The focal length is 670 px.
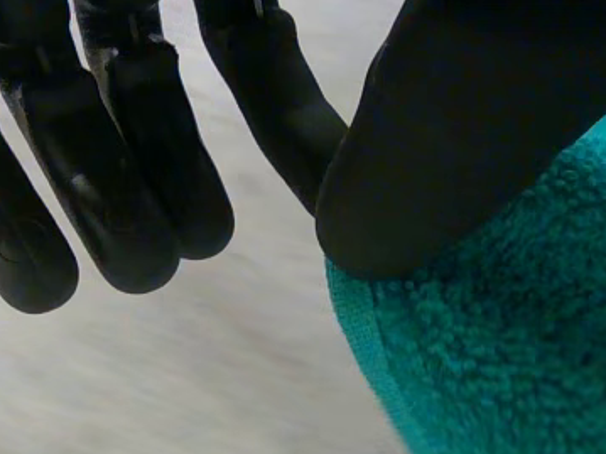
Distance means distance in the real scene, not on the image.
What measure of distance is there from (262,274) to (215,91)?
21.1cm

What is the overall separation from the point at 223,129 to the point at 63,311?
25.6 cm

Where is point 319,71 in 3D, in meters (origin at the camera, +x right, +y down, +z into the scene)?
(0.016, -0.171, 0.770)

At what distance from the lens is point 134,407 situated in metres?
0.562

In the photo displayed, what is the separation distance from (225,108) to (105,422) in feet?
1.150

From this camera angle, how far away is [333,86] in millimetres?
765

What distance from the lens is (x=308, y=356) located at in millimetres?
627

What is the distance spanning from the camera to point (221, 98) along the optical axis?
0.721 meters

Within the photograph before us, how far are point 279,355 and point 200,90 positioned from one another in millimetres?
298

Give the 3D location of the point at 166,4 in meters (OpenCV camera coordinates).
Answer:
(-0.154, -0.248, 0.755)

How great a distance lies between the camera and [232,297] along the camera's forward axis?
24.82 inches

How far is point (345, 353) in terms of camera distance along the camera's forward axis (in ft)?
2.095

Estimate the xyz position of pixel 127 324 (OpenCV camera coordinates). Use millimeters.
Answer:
(-161, 90, 591)

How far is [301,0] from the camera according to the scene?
0.804 meters

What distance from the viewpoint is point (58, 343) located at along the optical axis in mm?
566

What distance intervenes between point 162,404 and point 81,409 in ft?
0.235

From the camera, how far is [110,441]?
54.4 centimetres
